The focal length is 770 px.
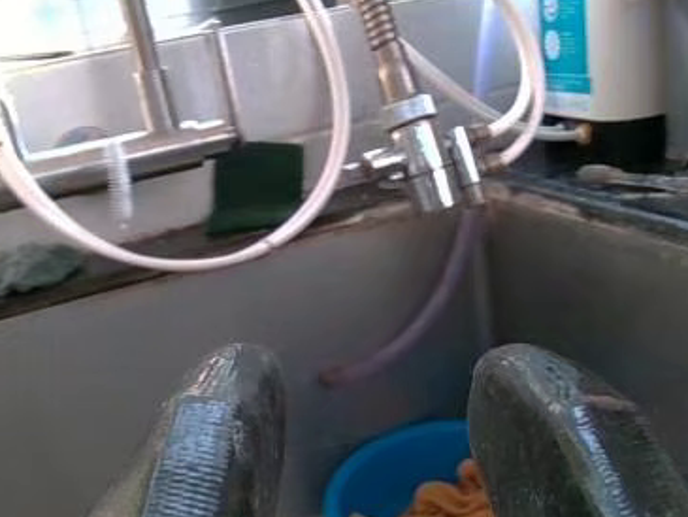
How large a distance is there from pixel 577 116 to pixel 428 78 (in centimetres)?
11.2

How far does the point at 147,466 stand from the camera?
0.064 m

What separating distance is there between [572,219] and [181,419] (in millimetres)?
406

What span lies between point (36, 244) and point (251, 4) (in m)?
0.234

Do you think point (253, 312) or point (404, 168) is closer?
point (404, 168)

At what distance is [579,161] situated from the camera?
0.507 metres

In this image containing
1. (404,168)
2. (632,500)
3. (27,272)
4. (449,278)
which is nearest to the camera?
(632,500)

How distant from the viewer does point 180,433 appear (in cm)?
6.8

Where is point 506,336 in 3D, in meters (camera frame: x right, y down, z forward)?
(0.117, 0.057, 0.538)

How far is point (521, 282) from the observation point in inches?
19.89

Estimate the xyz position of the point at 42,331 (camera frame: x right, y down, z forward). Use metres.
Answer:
(-0.184, 0.044, 0.447)

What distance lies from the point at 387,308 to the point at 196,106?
19.0 centimetres

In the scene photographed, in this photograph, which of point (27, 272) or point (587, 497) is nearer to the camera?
point (587, 497)

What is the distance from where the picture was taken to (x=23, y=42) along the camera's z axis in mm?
491

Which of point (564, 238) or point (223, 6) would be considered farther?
point (223, 6)

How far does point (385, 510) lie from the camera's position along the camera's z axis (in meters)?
0.516

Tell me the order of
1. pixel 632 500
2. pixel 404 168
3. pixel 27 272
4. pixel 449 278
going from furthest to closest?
pixel 449 278, pixel 27 272, pixel 404 168, pixel 632 500

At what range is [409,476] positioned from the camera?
527 millimetres

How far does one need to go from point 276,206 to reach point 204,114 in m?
0.077

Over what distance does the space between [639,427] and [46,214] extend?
0.407m

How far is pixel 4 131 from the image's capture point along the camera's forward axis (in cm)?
42.9

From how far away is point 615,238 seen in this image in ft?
1.360

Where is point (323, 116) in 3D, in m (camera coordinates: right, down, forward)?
(-0.015, -0.102, 0.547)
